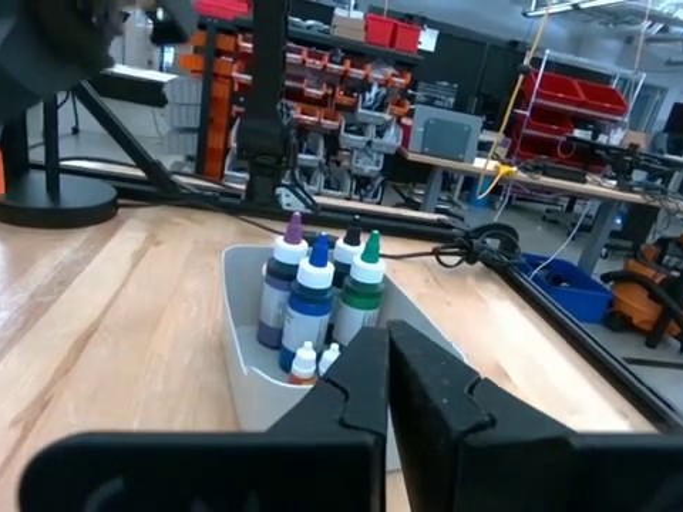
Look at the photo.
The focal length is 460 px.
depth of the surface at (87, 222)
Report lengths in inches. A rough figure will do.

About 23 in

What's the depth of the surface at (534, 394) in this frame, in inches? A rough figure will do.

About 16 in

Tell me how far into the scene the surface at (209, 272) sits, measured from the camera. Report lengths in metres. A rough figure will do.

About 0.52 m

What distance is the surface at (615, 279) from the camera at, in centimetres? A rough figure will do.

About 257 cm

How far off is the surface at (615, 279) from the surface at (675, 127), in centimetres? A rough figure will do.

About 184 cm

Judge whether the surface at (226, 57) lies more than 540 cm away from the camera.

No

